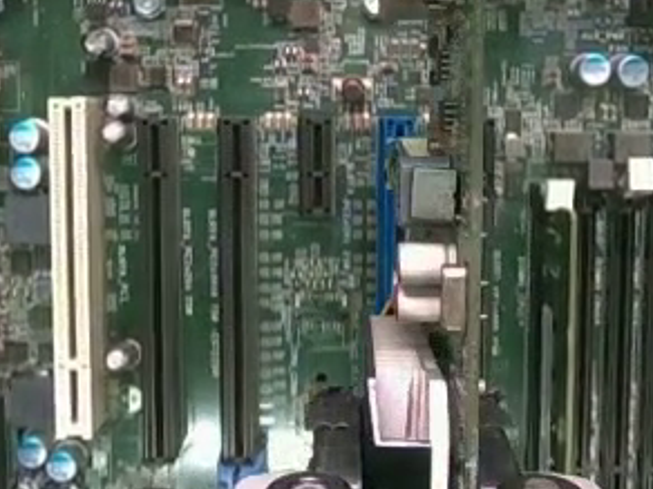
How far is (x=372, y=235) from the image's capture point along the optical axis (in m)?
0.23

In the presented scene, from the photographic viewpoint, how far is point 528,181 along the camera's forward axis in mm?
228

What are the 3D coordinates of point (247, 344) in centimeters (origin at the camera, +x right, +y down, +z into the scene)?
(-2.1, 2.6, 23.5)

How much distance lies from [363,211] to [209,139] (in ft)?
0.14

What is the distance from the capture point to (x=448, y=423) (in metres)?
0.13

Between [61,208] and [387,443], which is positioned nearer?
[387,443]

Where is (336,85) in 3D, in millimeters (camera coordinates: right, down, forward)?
(3, -41, 226)

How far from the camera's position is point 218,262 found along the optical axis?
0.23 metres

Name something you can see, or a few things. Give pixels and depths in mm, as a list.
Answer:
- gpu (430, 177): 133 mm
- motherboard (244, 18): 223 mm

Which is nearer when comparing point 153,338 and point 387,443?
point 387,443

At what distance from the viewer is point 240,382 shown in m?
0.24

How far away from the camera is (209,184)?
0.751 feet

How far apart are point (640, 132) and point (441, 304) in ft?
0.38

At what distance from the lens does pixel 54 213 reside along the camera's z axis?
218mm

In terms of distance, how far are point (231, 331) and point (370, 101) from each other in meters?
0.07

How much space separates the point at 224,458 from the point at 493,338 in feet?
0.25

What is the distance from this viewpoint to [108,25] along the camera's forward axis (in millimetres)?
224
